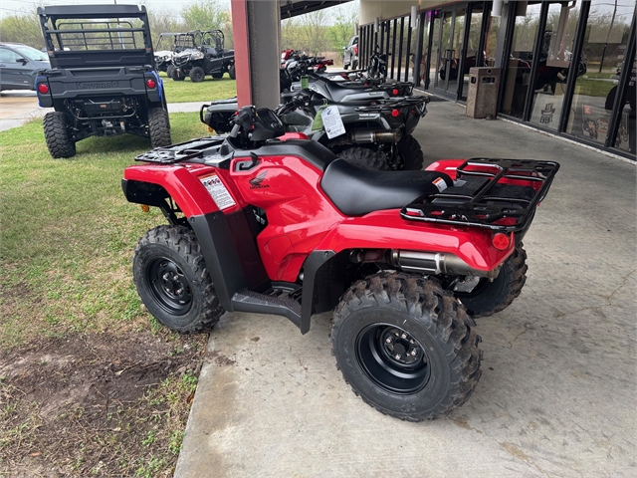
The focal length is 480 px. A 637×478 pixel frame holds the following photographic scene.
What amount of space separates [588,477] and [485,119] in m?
9.58

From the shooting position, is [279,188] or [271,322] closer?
[279,188]

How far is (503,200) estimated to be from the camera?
2023mm

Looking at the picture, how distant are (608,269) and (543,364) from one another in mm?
1505

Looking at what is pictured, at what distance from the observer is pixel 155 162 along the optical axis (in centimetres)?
278

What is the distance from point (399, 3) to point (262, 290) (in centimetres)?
1891

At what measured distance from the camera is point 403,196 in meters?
2.21

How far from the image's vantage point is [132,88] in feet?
23.8

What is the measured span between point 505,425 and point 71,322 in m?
2.68

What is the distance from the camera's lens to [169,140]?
7586mm

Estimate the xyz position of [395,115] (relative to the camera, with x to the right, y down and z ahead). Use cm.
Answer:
(85, -136, 523)

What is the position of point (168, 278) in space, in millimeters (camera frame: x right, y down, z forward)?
(-923, 242, 2938)

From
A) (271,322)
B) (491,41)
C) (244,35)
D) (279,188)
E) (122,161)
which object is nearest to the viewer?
(279,188)

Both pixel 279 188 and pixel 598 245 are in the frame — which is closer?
pixel 279 188

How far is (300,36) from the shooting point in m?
46.2

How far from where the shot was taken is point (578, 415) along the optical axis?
224 cm

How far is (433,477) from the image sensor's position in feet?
6.35

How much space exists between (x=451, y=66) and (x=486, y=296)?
1245 centimetres

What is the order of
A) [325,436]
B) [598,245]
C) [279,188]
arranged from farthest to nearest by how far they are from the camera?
[598,245], [279,188], [325,436]

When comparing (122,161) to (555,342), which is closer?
(555,342)

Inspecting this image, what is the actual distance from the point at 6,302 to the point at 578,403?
3693mm

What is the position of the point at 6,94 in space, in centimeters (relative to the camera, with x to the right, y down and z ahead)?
(-1147, -532, 1752)

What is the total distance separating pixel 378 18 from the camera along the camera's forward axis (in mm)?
21781
